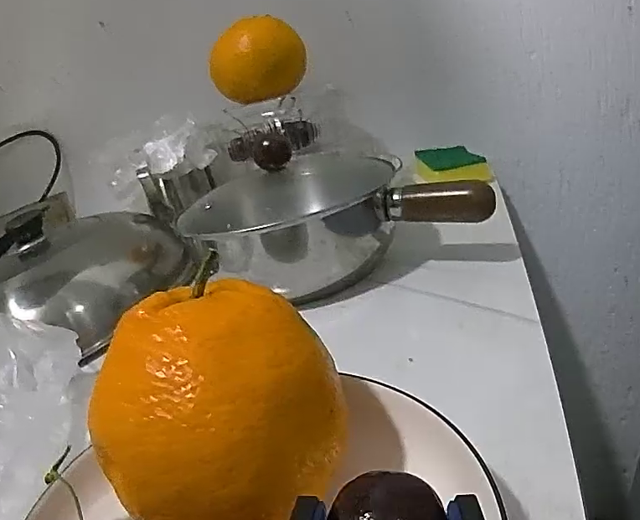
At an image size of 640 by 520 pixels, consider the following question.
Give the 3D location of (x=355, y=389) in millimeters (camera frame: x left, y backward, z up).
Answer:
(-14, -204, -52)

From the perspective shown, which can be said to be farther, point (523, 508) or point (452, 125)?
point (452, 125)

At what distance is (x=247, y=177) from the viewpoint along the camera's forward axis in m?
0.406

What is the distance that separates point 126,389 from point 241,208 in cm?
27.3

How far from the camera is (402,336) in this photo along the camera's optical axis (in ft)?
0.966

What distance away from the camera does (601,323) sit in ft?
2.116

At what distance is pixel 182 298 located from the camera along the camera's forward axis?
6.45 inches

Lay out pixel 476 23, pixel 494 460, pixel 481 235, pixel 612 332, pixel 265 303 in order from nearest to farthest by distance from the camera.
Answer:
pixel 265 303 < pixel 494 460 < pixel 481 235 < pixel 476 23 < pixel 612 332

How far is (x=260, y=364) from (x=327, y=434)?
0.032 metres

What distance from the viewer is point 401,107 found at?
0.602 m

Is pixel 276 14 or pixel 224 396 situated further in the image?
pixel 276 14

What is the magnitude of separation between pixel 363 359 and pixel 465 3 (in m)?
0.460

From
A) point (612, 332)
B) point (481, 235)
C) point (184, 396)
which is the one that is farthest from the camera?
point (612, 332)

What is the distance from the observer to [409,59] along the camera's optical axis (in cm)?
57.7

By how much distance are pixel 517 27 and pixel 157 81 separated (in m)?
0.454

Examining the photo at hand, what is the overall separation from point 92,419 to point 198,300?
53 millimetres

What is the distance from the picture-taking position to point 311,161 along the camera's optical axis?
0.396 m

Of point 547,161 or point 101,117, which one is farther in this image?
point 101,117

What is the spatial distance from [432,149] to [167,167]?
0.305 meters

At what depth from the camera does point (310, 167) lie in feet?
1.298

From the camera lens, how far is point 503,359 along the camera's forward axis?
0.829ft

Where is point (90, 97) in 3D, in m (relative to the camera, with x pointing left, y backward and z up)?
(0.333, -0.678, 0.250)

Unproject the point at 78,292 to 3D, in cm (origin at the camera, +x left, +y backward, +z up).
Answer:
(20.3, -40.1, -1.8)
